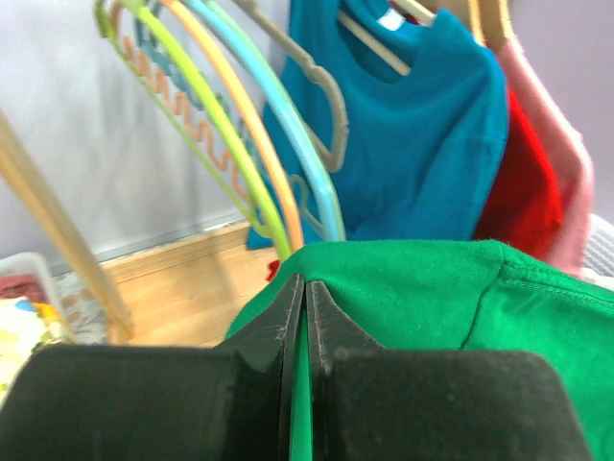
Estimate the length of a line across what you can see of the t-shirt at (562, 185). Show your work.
Physical size ≈ 22.9 cm
Edges: (536, 74), (581, 267)
Apparent size = √((581 - 536)² + (267 - 74)²) = 198 px
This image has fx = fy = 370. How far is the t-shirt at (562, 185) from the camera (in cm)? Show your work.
Depth = focal length × physical size / apparent size = 370 × 22.9 / 198 = 42.8 cm
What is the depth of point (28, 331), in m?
0.47
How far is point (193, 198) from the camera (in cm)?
77.8
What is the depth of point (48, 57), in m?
0.50
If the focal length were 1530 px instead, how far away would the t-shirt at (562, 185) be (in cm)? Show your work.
Depth = focal length × physical size / apparent size = 1530 × 22.9 / 198 = 177.0 cm
